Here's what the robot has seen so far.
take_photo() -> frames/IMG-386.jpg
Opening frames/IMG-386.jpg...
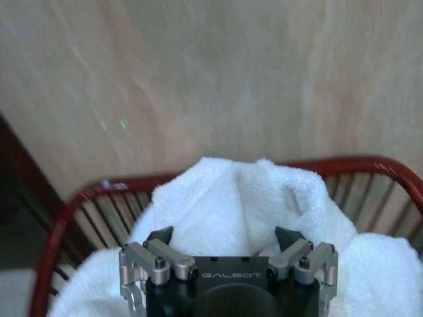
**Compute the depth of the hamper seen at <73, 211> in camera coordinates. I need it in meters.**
0.250 m

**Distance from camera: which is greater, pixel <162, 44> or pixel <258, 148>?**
Pixel <258, 148>

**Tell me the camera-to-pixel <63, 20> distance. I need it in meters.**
0.163 m

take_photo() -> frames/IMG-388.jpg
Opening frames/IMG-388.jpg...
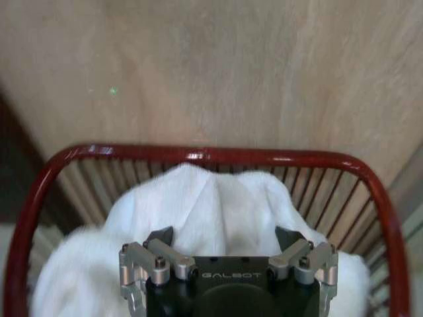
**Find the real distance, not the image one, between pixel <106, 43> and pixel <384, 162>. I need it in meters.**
0.315 m

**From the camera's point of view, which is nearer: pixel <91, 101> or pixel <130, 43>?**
Pixel <130, 43>

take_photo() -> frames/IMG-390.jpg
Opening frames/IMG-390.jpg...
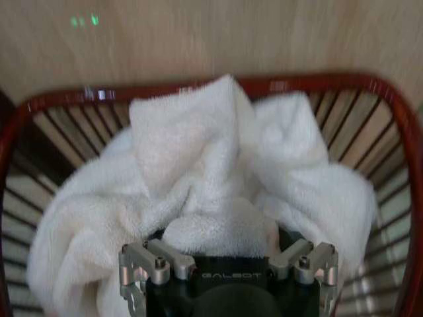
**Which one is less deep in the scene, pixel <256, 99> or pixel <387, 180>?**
Pixel <256, 99>

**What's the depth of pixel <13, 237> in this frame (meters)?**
0.234 m

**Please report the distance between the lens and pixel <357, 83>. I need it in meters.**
0.201 m

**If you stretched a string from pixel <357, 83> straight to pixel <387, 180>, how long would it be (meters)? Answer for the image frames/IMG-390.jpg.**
0.128 m

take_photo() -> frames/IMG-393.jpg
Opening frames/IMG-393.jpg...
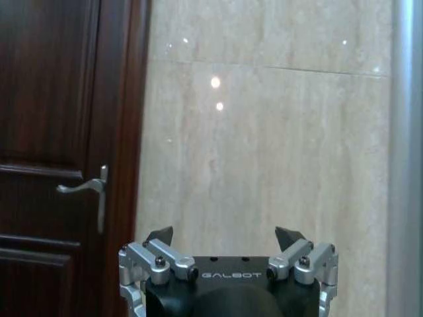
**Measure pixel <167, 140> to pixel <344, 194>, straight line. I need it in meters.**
0.352 m

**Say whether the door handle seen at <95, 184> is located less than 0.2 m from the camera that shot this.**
No

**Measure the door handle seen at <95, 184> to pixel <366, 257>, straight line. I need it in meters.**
0.572 m

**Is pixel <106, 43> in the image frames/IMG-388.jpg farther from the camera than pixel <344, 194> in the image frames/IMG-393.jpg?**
No

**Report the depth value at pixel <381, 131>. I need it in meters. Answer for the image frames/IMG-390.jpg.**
0.242 m

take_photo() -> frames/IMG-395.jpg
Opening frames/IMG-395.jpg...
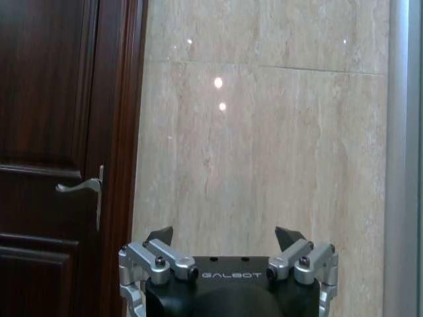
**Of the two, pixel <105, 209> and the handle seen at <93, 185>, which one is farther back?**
The handle seen at <93, 185>

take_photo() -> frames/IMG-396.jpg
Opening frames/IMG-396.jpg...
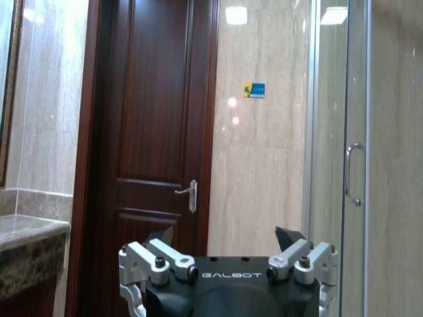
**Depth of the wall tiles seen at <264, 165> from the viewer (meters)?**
1.150 m

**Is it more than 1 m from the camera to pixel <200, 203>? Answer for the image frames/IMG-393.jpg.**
No

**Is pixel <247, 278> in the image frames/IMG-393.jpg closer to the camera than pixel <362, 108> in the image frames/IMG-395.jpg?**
Yes

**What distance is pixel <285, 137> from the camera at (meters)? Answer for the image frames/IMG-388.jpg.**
0.247 m

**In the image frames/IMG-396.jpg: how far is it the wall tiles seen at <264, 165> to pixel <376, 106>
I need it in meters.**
0.608 m

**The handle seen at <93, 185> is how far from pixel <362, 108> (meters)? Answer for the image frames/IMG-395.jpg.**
0.588 m

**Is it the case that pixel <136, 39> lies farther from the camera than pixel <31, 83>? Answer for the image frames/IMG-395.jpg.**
No

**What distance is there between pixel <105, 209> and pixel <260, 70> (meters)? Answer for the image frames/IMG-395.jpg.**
0.373 m

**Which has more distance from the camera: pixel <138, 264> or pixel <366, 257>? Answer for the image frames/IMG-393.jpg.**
Pixel <366, 257>

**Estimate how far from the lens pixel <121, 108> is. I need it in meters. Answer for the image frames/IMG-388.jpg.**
0.240 m

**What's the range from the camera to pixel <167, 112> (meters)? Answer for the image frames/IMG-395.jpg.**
0.444 m

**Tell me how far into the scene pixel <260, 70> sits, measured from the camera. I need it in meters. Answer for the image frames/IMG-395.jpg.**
0.432 m

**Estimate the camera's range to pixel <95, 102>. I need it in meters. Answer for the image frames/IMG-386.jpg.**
0.195 m

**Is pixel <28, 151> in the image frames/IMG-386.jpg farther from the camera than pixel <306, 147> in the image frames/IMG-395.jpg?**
No

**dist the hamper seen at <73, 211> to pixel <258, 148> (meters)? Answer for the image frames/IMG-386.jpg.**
0.218 m

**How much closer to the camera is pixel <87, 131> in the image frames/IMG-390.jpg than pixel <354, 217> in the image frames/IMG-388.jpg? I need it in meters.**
0.046 m

